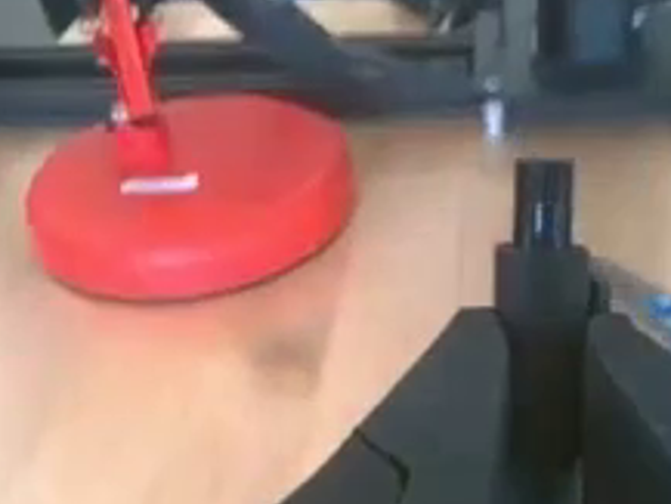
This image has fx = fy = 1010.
Is pixel (258, 499) less than 0.2 metres out from the lens?
(a) No
(b) Yes
a
What's the depth of pixel (329, 165) in this frame?
(a) 0.205 metres
(b) 0.094 metres
(c) 0.451 metres
c
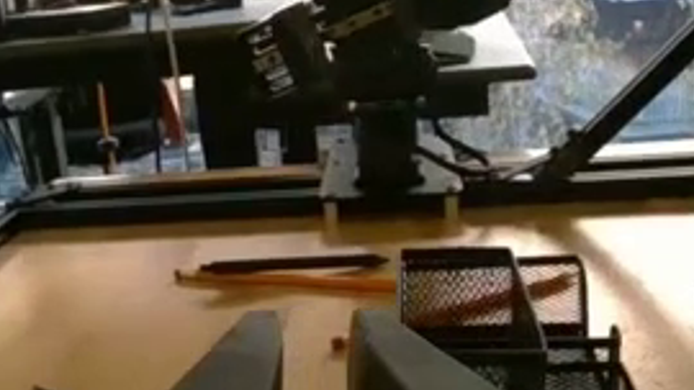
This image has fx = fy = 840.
Is pixel (62, 250) less than 1 metre out from the lens?
(a) No
(b) Yes
b
What's the depth of pixel (628, 304) in this frame?
(a) 0.559 metres
(b) 2.108 metres
(c) 1.085 metres
a
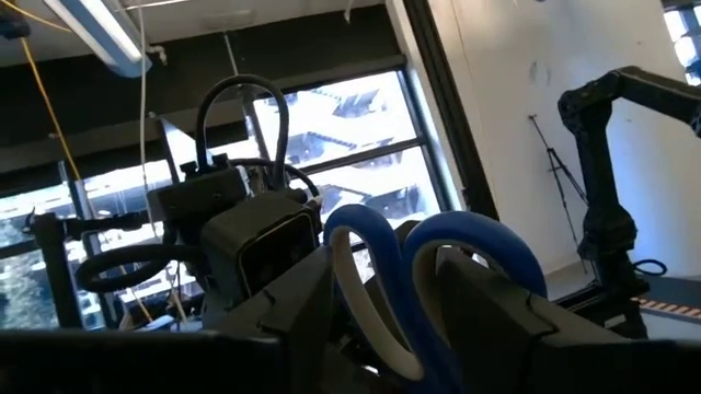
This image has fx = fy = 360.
Is pixel (500, 105) less than 2 metres out from the lens?
(a) No
(b) Yes
a
What's the depth of pixel (596, 53) in this frame?
(a) 2.923 metres
(b) 8.196 metres
(c) 4.895 metres
a
